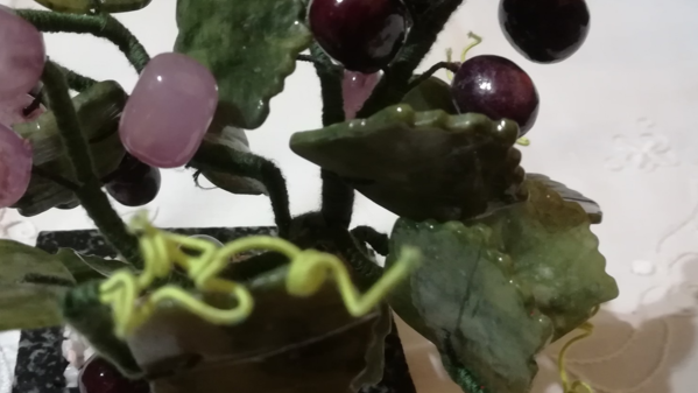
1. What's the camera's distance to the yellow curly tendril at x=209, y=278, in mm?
That's 130 millimetres.
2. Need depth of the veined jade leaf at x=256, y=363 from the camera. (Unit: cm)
It's about 15.4 centimetres away.
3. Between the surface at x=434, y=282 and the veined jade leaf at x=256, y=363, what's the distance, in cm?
I get 2.9 centimetres.
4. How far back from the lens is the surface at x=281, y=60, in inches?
Close to 6.4 inches.
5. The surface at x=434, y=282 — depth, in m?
Around 0.155 metres.
